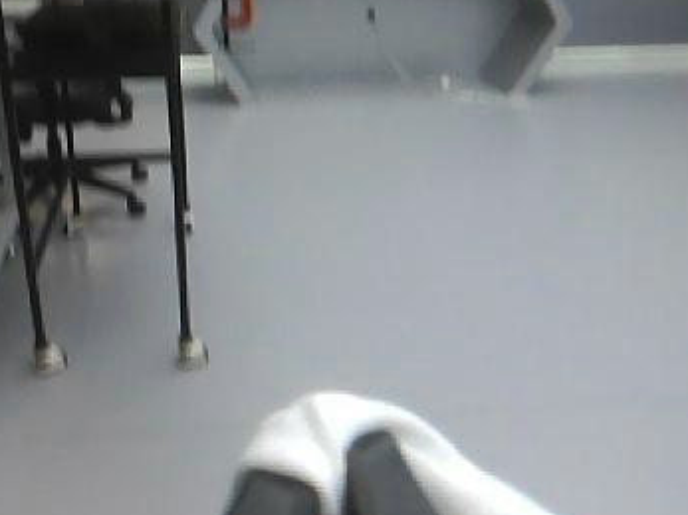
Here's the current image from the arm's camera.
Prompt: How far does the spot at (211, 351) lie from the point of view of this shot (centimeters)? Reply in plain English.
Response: In this image, the depth of the spot at (211, 351) is roughly 199.1cm.

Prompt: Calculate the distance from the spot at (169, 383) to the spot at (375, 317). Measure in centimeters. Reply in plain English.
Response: Measured in 3D, the distance from the spot at (169, 383) to the spot at (375, 317) is 46.7cm.

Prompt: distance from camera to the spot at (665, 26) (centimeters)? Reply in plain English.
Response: From the viewpoint of this photo, the spot at (665, 26) is 369.7cm away.

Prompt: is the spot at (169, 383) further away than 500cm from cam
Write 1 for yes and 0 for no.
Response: 0

